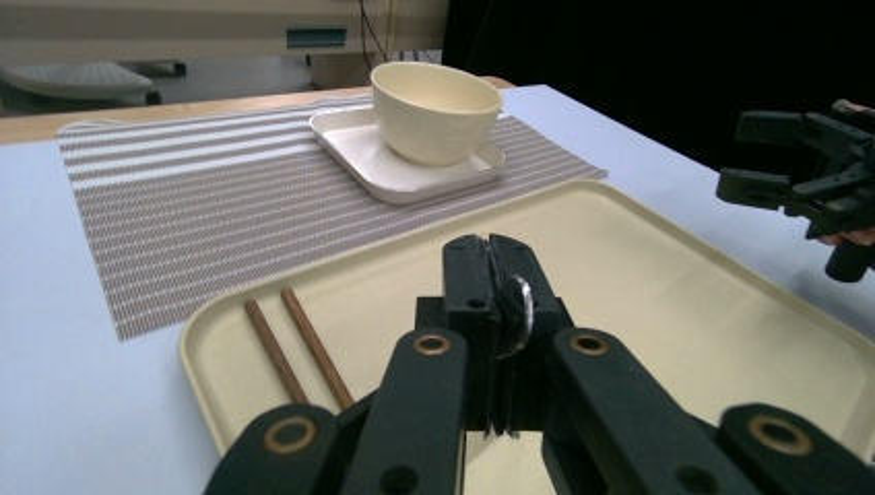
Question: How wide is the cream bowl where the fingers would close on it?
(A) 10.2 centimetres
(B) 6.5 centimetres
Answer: A

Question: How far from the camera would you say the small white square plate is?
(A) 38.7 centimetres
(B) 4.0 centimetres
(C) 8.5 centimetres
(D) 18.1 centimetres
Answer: A

